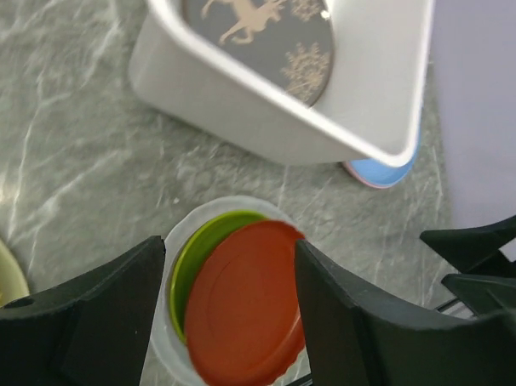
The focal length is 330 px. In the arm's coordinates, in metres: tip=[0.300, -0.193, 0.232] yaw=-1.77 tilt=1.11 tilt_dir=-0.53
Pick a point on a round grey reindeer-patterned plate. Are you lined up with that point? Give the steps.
Round grey reindeer-patterned plate: at (282, 38)
Going straight down, the gripper lands at: (116, 247)
Offset right in the picture ~ 0.175 m
Offset up in the picture ~ 0.268 m
Picture right, in the arm's axes = (cos(yaw), sin(yaw)) = (cos(-1.77), sin(-1.77)) = (-0.198, -0.980)
Picture up, in the arm's axes = (-sin(yaw), cos(yaw)) = (0.980, -0.198)
Move = offset right * picture right + offset up * picture up = 0.175 * (-0.198, -0.980) + 0.268 * (0.980, -0.198) = (0.228, -0.225) m
Goal = tip + move = (0.300, -0.193) + (0.228, -0.225) = (0.528, -0.418) m
Distance to move = sqrt(0.228**2 + (-0.225)**2) = 0.320 m
Lined up (within 0.02 m)? 0.320 >= 0.02, so no
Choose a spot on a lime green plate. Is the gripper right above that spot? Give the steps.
Lime green plate: at (218, 229)
Going straight down, the gripper lands at: (116, 247)
Offset right in the picture ~ 0.074 m
Offset up in the picture ~ 0.018 m
Picture right, in the arm's axes = (cos(yaw), sin(yaw)) = (cos(-1.77), sin(-1.77)) = (-0.198, -0.980)
Picture up, in the arm's axes = (-sin(yaw), cos(yaw)) = (0.980, -0.198)
Move = offset right * picture right + offset up * picture up = 0.074 * (-0.198, -0.980) + 0.018 * (0.980, -0.198) = (0.003, -0.076) m
Goal = tip + move = (0.300, -0.193) + (0.003, -0.076) = (0.303, -0.269) m
Distance to move = sqrt(0.003**2 + (-0.076)**2) = 0.076 m
Lined up (within 0.02 m)? 0.076 >= 0.02, so no
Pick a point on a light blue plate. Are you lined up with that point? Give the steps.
Light blue plate: at (373, 173)
Going straight down, the gripper lands at: (116, 247)
Offset right in the picture ~ 0.372 m
Offset up in the picture ~ 0.121 m
Picture right, in the arm's axes = (cos(yaw), sin(yaw)) = (cos(-1.77), sin(-1.77)) = (-0.198, -0.980)
Picture up, in the arm's axes = (-sin(yaw), cos(yaw)) = (0.980, -0.198)
Move = offset right * picture right + offset up * picture up = 0.372 * (-0.198, -0.980) + 0.121 * (0.980, -0.198) = (0.045, -0.389) m
Goal = tip + move = (0.300, -0.193) + (0.045, -0.389) = (0.345, -0.582) m
Distance to move = sqrt(0.045**2 + (-0.389)**2) = 0.392 m
Lined up (within 0.02 m)? 0.392 >= 0.02, so no
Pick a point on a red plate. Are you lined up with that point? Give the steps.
Red plate: at (244, 332)
Going straight down, the gripper lands at: (116, 247)
Offset right in the picture ~ 0.118 m
Offset up in the picture ~ -0.084 m
Picture right, in the arm's axes = (cos(yaw), sin(yaw)) = (cos(-1.77), sin(-1.77)) = (-0.198, -0.980)
Picture up, in the arm's axes = (-sin(yaw), cos(yaw)) = (0.980, -0.198)
Move = offset right * picture right + offset up * picture up = 0.118 * (-0.198, -0.980) + (-0.084) * (0.980, -0.198) = (-0.106, -0.099) m
Goal = tip + move = (0.300, -0.193) + (-0.106, -0.099) = (0.194, -0.292) m
Distance to move = sqrt((-0.106)**2 + (-0.099)**2) = 0.145 m
Lined up (within 0.02 m)? 0.145 >= 0.02, so no
